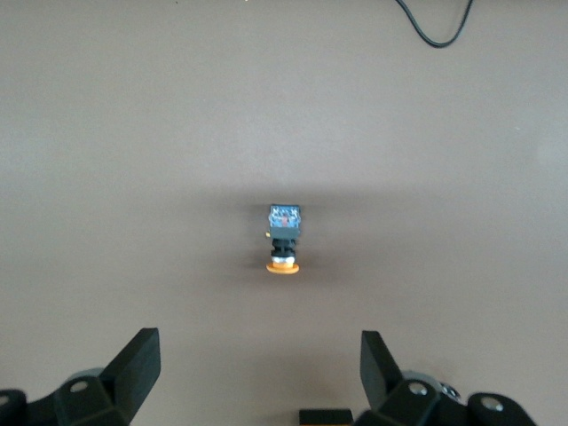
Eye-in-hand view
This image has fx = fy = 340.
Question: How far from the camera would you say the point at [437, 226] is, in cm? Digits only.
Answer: 42.2

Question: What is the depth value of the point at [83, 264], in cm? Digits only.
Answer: 43.4

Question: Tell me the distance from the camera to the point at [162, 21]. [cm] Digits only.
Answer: 39.2

